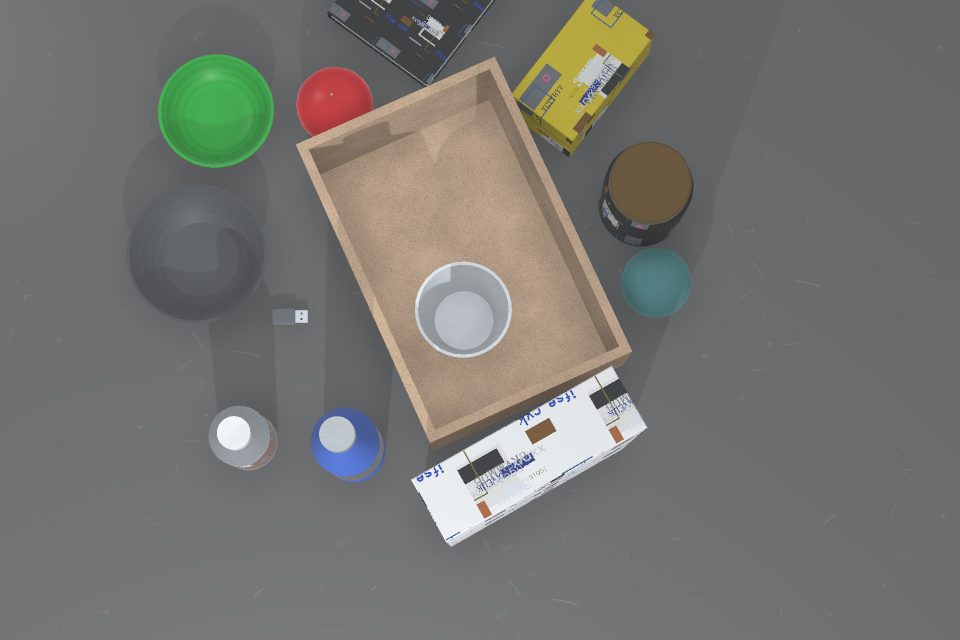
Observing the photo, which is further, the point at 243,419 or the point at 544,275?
the point at 544,275

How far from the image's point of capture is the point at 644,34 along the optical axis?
1.855 m

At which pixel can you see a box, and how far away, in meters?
(529, 456), 1.584 meters

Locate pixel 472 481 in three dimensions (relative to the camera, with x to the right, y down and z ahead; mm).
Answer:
(-6, 130, 1581)

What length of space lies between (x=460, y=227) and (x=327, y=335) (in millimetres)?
166

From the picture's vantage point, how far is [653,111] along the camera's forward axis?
75.64 inches

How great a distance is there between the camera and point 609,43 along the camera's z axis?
6.083 ft

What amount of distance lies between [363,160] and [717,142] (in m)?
0.346

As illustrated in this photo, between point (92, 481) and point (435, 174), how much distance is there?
44.3 cm

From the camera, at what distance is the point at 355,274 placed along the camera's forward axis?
1.779 meters

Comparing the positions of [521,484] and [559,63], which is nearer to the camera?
[521,484]

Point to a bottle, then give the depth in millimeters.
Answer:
(243, 438), 1761 millimeters

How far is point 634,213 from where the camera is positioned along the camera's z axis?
178.6cm

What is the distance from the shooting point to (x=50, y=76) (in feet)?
6.318

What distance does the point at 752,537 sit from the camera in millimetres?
1868

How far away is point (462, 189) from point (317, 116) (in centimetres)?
16.0

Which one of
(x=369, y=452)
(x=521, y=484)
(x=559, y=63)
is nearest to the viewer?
(x=521, y=484)

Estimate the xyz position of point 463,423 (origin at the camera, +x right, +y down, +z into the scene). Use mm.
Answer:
(-15, 93, 1762)

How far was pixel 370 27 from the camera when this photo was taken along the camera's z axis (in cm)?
191.3
